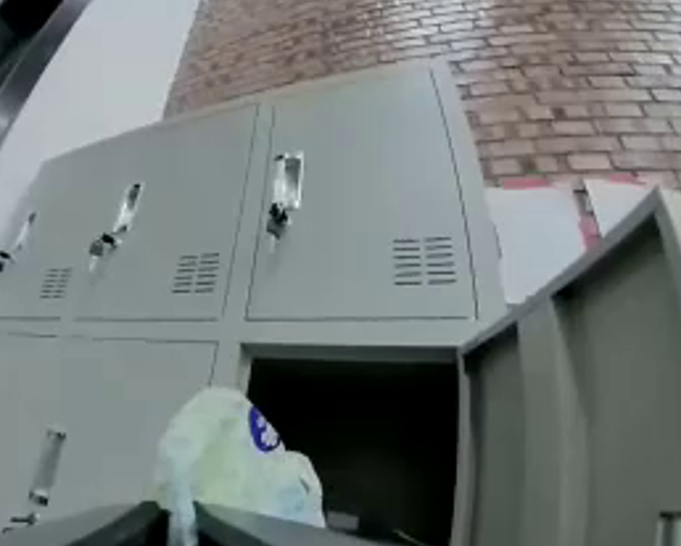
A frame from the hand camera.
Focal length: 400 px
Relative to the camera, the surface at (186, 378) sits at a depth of 44.5 cm.
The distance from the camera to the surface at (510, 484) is 30.8 cm.
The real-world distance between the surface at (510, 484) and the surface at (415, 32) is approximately 146.9 cm.
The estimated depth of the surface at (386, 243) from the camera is 50.0 cm.
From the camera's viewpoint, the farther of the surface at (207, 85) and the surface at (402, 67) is the surface at (207, 85).
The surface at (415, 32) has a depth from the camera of 137.8 cm.
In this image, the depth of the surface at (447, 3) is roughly 144.3 cm.
